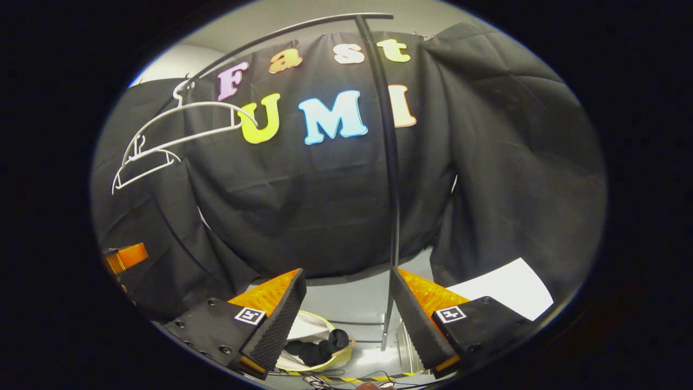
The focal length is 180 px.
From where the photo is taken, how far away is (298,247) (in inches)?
42.21

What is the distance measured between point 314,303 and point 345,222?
715 millimetres

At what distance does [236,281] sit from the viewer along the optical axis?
3.533 feet

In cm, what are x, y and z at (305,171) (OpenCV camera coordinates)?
(-22.7, -16.2, 88.7)

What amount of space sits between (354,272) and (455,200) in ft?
3.088

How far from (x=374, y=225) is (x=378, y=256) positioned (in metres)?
0.349

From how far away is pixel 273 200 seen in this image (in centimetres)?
90.7

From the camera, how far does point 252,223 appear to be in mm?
986

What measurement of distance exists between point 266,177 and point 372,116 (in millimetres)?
686

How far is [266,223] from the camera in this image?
987 millimetres

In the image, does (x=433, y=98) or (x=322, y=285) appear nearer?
(x=433, y=98)

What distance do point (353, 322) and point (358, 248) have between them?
22.85 inches

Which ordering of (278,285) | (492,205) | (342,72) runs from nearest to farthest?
1. (278,285)
2. (492,205)
3. (342,72)

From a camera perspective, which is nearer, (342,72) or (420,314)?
(420,314)

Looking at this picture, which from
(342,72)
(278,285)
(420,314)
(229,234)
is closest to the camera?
(420,314)

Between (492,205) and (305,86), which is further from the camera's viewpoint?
(305,86)

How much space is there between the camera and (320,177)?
2.957 ft

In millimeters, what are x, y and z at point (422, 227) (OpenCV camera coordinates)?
(527, 226, 1123)

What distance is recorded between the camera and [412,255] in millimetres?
1296

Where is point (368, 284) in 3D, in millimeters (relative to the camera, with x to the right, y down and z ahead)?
(153, 720, 1131)

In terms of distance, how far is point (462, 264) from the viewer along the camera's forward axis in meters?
0.796

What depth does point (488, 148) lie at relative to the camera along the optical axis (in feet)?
1.695

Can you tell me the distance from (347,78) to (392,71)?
28.4 centimetres
